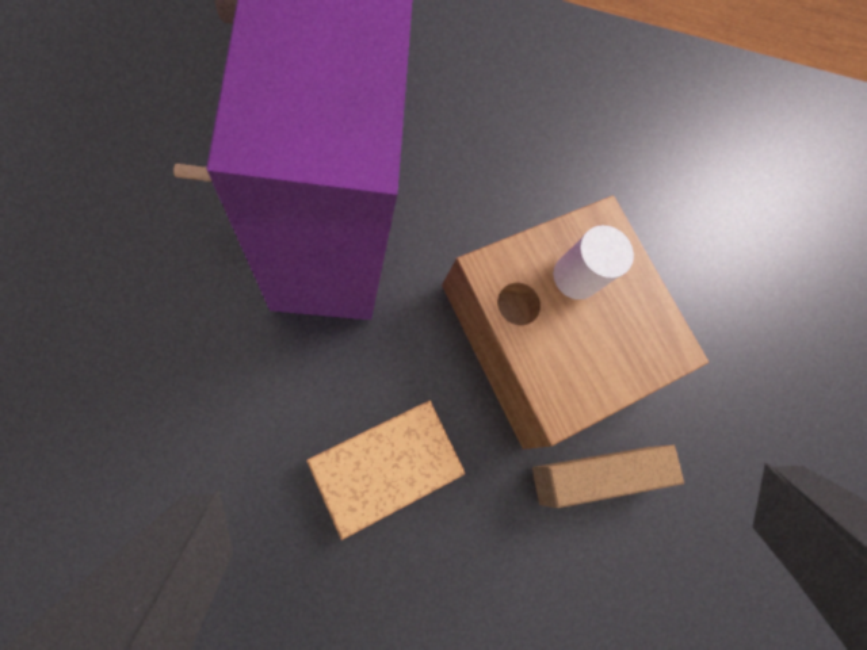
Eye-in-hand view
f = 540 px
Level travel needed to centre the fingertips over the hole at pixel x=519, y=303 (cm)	8cm
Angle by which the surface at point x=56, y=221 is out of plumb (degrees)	90 deg
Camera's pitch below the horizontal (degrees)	72 deg
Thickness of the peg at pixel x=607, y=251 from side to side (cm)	2cm
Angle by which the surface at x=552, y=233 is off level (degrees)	0 deg
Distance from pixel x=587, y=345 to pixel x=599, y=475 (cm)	5cm
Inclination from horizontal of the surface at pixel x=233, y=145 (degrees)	0 deg
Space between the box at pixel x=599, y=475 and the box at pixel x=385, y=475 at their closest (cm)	3cm
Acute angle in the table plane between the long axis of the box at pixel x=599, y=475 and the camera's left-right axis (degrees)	9 deg
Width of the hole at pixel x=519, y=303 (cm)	2cm
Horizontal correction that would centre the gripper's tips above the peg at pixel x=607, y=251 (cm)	10cm
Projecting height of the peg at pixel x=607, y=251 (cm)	3cm
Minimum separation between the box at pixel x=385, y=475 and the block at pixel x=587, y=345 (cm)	3cm
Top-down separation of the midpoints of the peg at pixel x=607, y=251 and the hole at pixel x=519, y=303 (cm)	3cm
